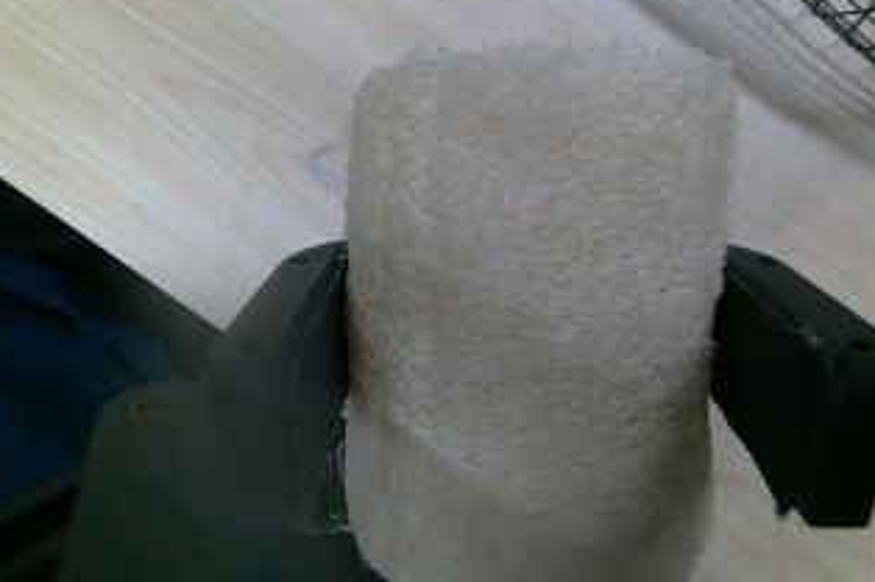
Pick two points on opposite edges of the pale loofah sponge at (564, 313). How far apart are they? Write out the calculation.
Real size ≈ 4.9 cm
Edge pixels: (349, 313), (711, 313)
Size in the image = 711 - 349 = 362 px
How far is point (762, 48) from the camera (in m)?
0.18
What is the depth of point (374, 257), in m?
0.08
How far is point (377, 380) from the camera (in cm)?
8.4
